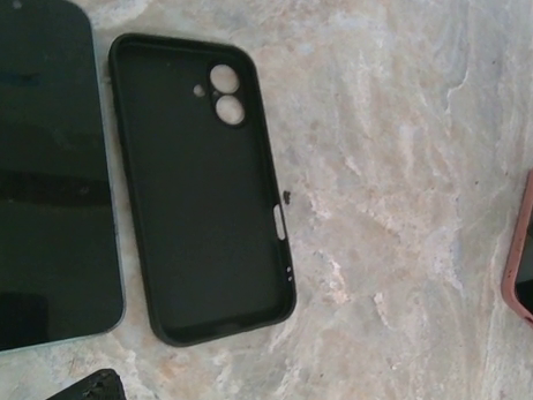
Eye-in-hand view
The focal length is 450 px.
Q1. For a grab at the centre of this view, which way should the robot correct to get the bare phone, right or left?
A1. right

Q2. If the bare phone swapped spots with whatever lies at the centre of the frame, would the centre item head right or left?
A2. right

